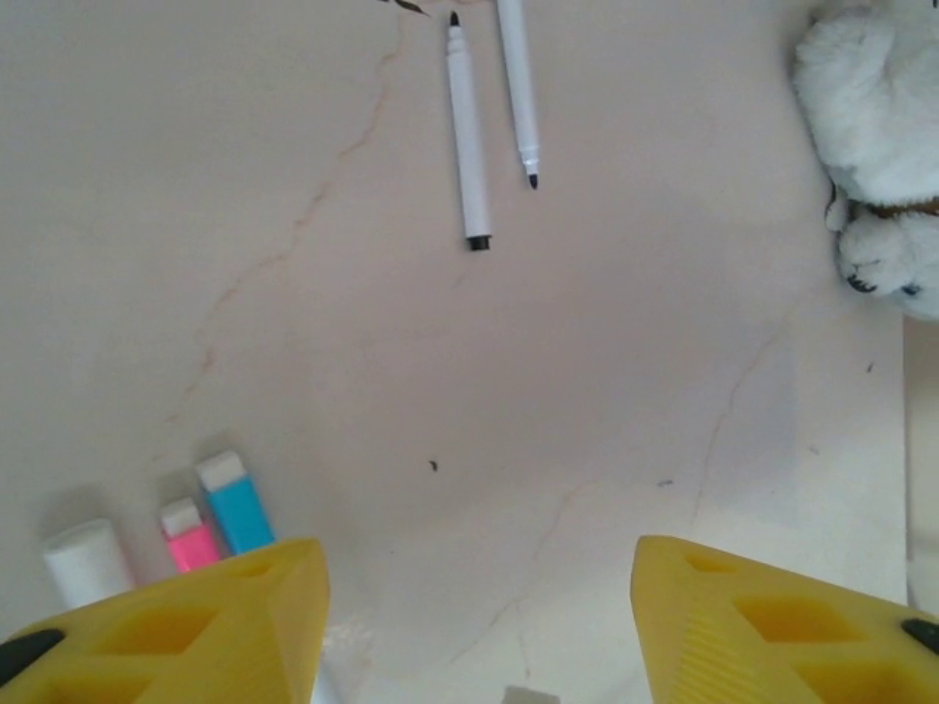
If a box is put right beside the white plush toy on its right-hand side in the picture, is it horizontally closer to the blue cap seen at (235, 506) than the white plush toy is? -> No.
If one person said the white plush toy is left of the blue cap seen at (235, 506) and another said the blue cap seen at (235, 506) is left of the white plush toy, which claim would be right, the first claim or the second claim? -> The second claim.
Viewed upside down, would the blue cap seen at (235, 506) look lower in the photo than the white plush toy? -> No.
If this photo were converted to a disparity image with closer points shown lighter, which would be darker, the blue cap seen at (235, 506) or the white plush toy? -> The white plush toy.
When handing tools across in bottom-to-top image order, which of the white plush toy or the blue cap seen at (235, 506) passes over last? -> The white plush toy.
